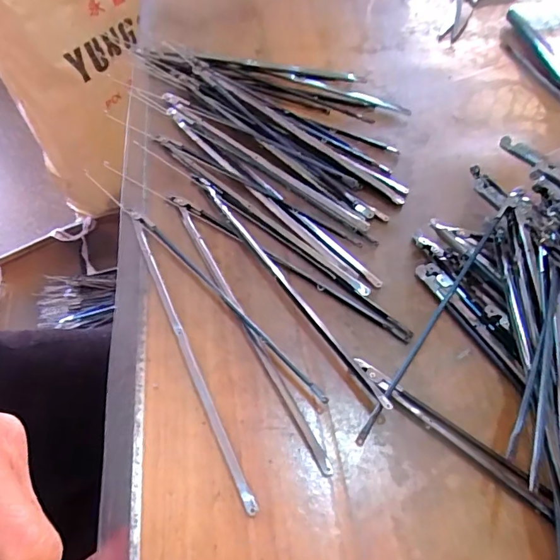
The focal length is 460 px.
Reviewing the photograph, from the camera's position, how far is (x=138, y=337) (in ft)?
0.782

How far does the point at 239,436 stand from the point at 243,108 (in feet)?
0.763

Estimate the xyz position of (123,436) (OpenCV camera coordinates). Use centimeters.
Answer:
(-7.2, 7.2, 20.9)

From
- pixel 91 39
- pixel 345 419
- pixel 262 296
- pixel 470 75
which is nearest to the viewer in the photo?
pixel 345 419

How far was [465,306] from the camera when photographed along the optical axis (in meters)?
0.245

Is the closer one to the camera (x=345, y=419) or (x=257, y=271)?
(x=345, y=419)

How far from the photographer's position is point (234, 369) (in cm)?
23.0

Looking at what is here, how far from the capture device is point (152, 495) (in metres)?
0.196

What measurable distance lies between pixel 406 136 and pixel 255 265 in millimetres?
165

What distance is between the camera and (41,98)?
2.356 feet

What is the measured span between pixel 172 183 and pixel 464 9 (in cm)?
36.1

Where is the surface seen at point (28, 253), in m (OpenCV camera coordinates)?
(-0.536, -0.057, 0.971)

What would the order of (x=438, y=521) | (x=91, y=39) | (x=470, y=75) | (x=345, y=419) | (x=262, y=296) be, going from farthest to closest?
(x=91, y=39), (x=470, y=75), (x=262, y=296), (x=345, y=419), (x=438, y=521)

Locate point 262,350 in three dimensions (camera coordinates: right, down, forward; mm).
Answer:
(-9, 36, 231)

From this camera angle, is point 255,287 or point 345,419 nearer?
point 345,419

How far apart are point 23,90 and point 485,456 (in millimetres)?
816

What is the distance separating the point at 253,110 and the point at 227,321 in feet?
0.564

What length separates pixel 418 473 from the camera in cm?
20.3

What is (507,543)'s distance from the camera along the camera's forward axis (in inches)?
7.36

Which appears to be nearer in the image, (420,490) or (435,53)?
(420,490)

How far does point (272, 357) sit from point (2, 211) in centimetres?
112.9

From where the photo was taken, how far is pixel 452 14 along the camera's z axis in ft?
1.458

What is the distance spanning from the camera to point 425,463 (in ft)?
0.675
